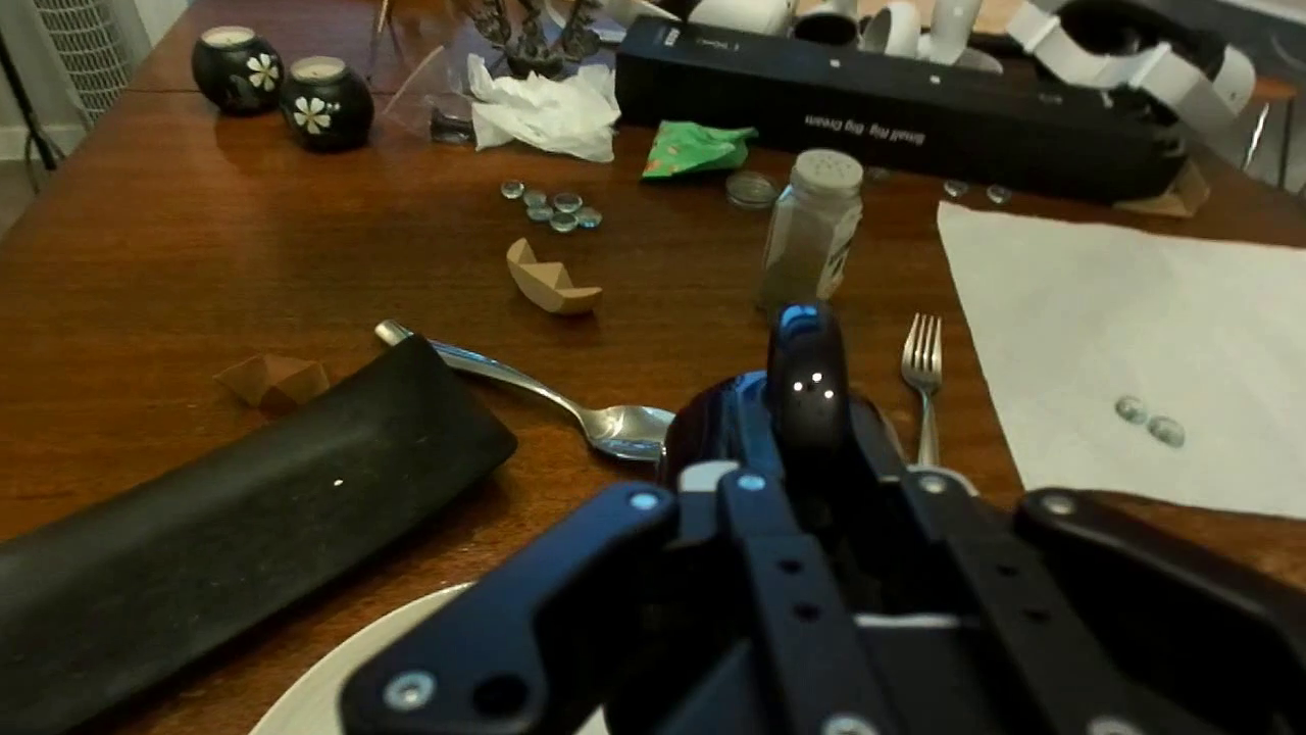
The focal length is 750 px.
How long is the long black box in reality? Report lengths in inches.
18.7 inches
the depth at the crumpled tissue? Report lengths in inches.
24.3 inches
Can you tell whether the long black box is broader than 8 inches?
no
